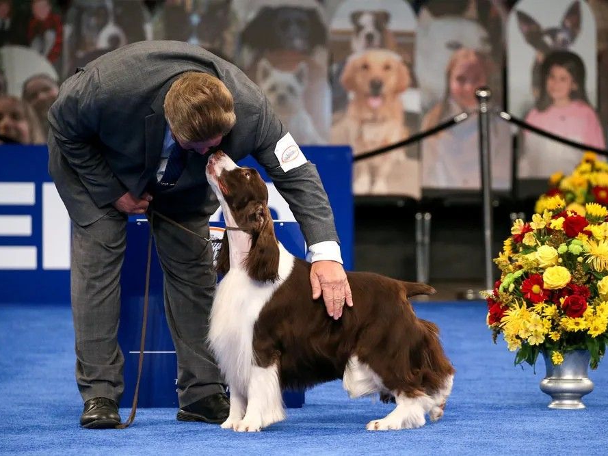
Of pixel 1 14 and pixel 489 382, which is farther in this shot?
pixel 1 14

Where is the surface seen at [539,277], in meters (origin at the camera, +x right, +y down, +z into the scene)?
(0.96, 0.20, 8.53)

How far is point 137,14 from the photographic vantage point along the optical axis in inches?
829

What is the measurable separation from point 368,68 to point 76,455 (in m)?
14.7

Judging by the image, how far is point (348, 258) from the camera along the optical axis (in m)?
14.0

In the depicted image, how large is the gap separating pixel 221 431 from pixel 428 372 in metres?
0.77

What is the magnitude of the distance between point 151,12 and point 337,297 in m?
14.1

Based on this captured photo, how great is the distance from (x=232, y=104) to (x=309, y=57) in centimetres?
1436

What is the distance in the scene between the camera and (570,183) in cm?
1822

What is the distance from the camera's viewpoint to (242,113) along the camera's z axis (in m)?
7.22

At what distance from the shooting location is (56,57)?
20828 mm

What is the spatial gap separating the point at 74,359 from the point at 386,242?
934cm

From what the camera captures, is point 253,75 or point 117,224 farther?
point 253,75

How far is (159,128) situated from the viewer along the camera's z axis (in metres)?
7.16

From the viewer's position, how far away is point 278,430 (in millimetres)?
7512

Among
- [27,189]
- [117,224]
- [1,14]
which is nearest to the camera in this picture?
[117,224]

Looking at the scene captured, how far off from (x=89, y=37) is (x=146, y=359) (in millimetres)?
12298

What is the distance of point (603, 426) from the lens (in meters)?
7.62

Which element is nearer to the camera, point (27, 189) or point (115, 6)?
point (27, 189)

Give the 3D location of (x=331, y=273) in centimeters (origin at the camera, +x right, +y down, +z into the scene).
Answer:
(10, 16, 731)

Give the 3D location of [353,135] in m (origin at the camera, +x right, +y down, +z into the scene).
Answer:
(0.49, -0.92, 21.04)

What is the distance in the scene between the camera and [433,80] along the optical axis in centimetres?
2104

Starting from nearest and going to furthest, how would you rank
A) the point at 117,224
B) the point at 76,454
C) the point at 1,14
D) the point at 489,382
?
the point at 76,454, the point at 117,224, the point at 489,382, the point at 1,14
